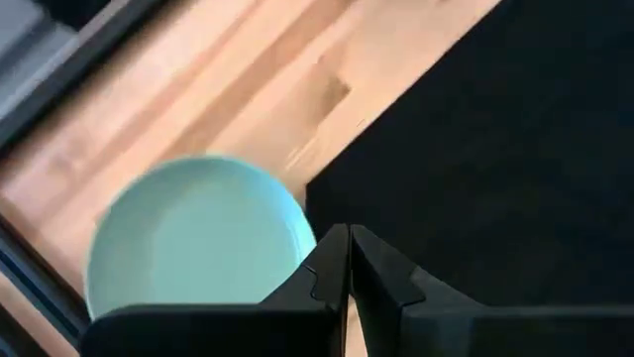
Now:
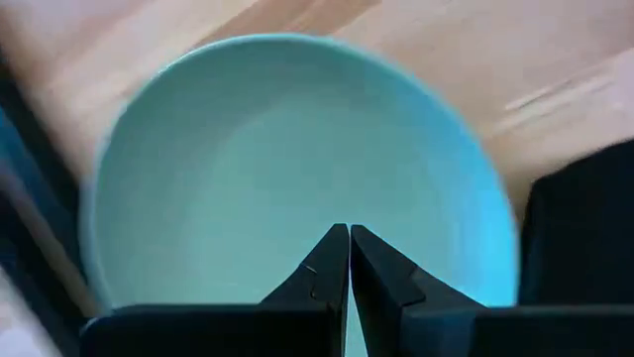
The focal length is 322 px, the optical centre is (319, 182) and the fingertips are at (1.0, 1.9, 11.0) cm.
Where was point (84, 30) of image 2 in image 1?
[62, 194]
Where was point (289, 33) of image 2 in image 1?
[188, 151]
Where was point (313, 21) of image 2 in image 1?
[198, 144]
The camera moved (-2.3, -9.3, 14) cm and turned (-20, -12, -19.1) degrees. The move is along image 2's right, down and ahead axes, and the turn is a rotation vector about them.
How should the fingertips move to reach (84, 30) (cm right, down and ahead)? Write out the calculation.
In image 1: (62, 194)
Lens distortion: small
Corrected for the turn = (62, 194) rotated by (20, 12, 19.1) degrees = (168, 13)
Disparity in x = 168 - 84 = 84 px
Pixels from centre = 168 - 319 = -151 px
Depth = (focal length × move right - pixels from centre × move ahead) / disparity = (322 × (-2.3) - (-151) × 14) / 84 = (-740.6 - (-2114)) / 84 = 1373.4 / 84 = 16.4 cm
Right of the camera ≈ -12.2 cm
Down from the camera ≈ -7.8 cm
From the fingertips = (right, down, depth) - fingertips = (-12.2, -7.8, 16.4) - (1.0, 1.9, 11.0) = (-13.2, -9.7, 5.4) cm
Would the fingertips close on that exact spot? no
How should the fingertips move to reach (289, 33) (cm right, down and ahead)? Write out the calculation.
In image 1: (188, 151)
Lens distortion: small
Corrected for the turn = (188, 151) rotated by (20, 12, 19.1) degrees = (288, 1)
Disparity in y = 1 - 33 = -32 px
Pixels from centre = 1 - 182 = -181 px
Depth = (focal length × move down - pixels from centre × move ahead) / disparity = (322 × (-9.3) - (-181) × 14) / (-32) = (-2994.6 - (-2534)) / (-32) = -460.6 / (-32) = 14.4 cm
Right of the camera = (x - centre x) × depth / focal length = (289 - 319) × 14.4 / 322 = -1.3 cm
Down from the camera = (y - centre y) × depth / focal length = (33 - 182) × 14.4 / 322 = -6.7 cm
From the fingertips = (right, down, depth) - fingertips = (-1.3, -6.7, 14.4) - (1.0, 1.9, 11.0) = (-2.3, -8.6, 3.4) cm
Would the fingertips close on that exact spot? no
